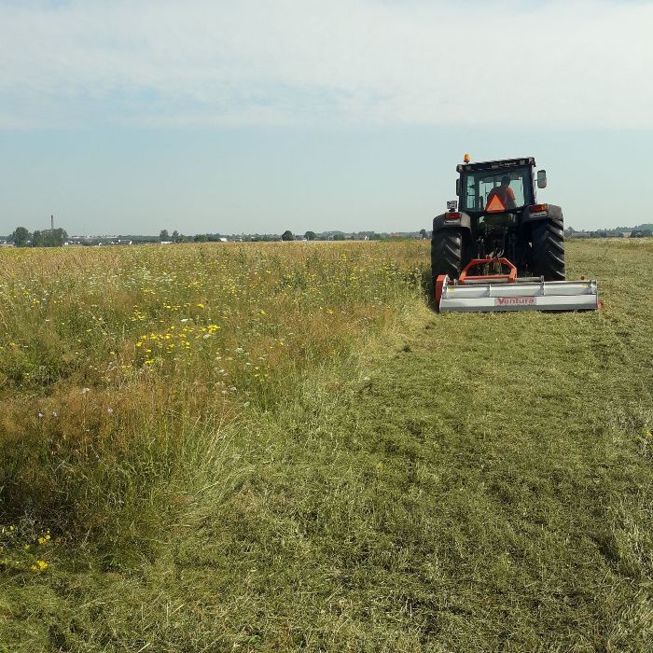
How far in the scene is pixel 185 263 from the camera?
10883mm

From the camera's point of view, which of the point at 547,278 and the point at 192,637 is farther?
the point at 547,278

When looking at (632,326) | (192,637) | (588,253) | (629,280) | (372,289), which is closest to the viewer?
(192,637)

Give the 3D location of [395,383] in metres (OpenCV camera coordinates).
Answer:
(0.58, 0.48, 4.95)

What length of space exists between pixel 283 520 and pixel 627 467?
1.94 metres

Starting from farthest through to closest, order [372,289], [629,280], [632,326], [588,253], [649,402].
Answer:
1. [588,253]
2. [629,280]
3. [372,289]
4. [632,326]
5. [649,402]

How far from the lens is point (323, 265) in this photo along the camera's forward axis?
36.6 ft

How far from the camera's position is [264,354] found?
4863 millimetres

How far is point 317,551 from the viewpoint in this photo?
105 inches

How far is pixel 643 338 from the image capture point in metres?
6.25

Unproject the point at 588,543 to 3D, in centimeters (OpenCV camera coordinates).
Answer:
(116, 96, 264)

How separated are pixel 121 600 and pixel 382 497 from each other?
1.34 meters

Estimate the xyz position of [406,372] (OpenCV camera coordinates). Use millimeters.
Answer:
(706, 409, 5273)

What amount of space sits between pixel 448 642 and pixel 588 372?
141 inches

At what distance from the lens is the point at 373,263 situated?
12.0 meters

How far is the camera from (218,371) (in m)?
4.30

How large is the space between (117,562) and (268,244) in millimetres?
20653

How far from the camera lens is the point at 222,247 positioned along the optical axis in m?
18.1

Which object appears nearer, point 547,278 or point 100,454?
point 100,454

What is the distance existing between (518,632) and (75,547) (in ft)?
6.12

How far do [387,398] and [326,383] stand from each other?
53 centimetres

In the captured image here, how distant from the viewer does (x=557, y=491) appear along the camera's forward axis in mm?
3090

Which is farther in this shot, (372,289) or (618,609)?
(372,289)
